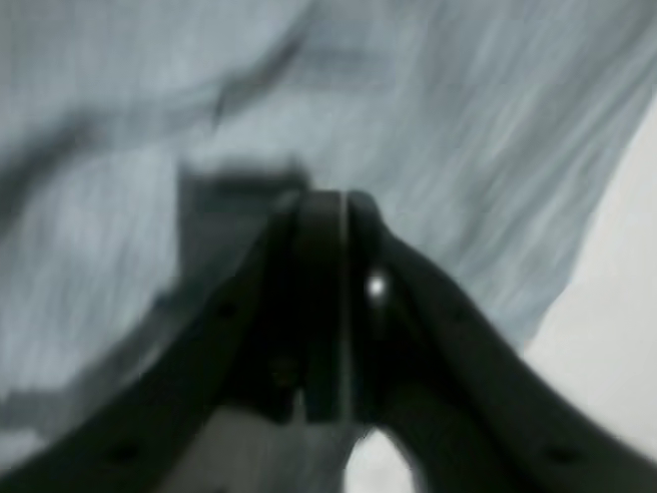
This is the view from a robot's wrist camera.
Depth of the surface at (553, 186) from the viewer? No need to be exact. Close to 8 inches.
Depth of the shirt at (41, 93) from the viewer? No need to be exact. Close to 7 inches.
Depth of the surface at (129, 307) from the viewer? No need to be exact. Close to 8 inches.
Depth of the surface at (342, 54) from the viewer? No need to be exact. Close to 7 inches.
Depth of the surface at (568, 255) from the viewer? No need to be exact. Close to 8 inches.
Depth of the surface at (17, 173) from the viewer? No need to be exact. Close to 7 inches.
